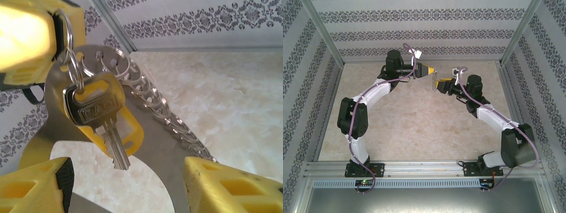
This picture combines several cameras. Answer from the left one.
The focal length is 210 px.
* **remaining stroke from the fingertips to the key @ [99, 113] (inches):** 0.7
* **lateral and vertical gripper move to the key @ [99, 113] (inches; positive means right and down):** -0.5, -0.7
